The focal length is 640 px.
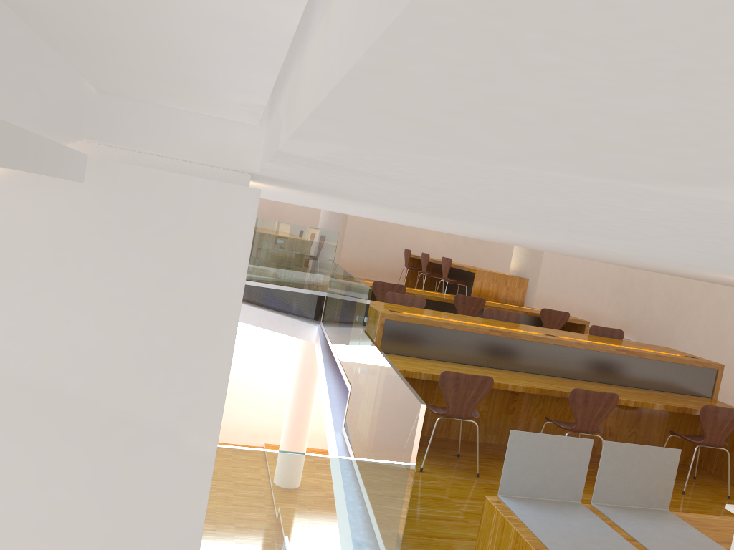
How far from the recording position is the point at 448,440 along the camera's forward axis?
500cm

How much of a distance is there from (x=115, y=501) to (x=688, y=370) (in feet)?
17.8

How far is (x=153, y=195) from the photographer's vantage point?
1.20 metres

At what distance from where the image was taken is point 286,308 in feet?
26.5

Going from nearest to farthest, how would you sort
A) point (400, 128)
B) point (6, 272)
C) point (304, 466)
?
1. point (400, 128)
2. point (6, 272)
3. point (304, 466)

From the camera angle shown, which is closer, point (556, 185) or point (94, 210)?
point (556, 185)

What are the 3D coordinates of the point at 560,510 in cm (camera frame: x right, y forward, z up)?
(93, 304, -113)

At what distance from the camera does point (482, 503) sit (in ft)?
12.7

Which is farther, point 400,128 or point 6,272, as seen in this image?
point 6,272

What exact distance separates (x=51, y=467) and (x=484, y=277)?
24.8 feet

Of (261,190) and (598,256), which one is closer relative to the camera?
(261,190)

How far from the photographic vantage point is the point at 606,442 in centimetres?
320

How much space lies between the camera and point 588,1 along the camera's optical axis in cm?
19

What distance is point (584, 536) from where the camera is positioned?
280 cm

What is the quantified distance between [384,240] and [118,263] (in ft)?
35.1

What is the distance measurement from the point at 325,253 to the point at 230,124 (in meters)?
6.74

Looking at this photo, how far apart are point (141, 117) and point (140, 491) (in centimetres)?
72

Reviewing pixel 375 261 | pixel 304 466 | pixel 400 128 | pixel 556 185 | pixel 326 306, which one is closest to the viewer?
pixel 400 128

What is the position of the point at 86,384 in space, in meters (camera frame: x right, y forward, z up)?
(-0.53, 1.21, -0.21)

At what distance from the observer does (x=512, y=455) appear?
309 cm

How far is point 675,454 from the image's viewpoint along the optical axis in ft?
10.8

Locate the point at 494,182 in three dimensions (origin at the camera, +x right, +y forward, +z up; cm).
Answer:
(14, 68, 10)

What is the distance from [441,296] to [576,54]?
7408 mm
